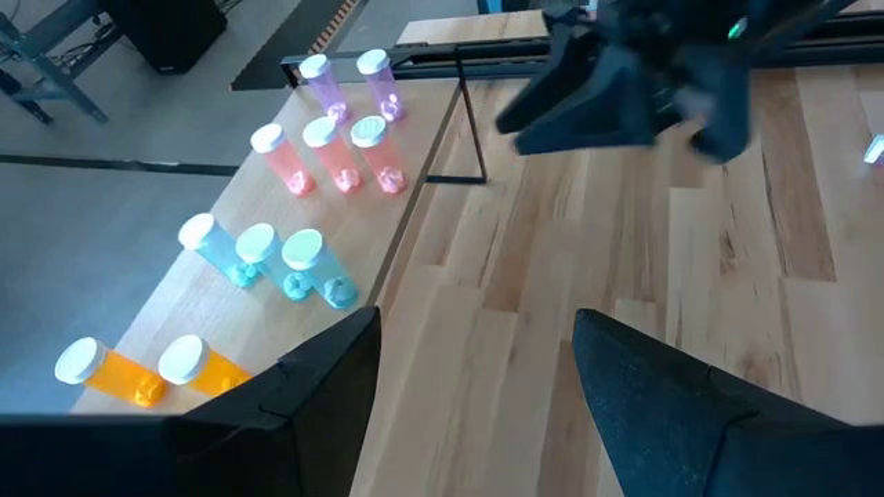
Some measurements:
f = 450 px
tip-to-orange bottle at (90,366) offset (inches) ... left 8.6, then down 3.8, then forward 4.9
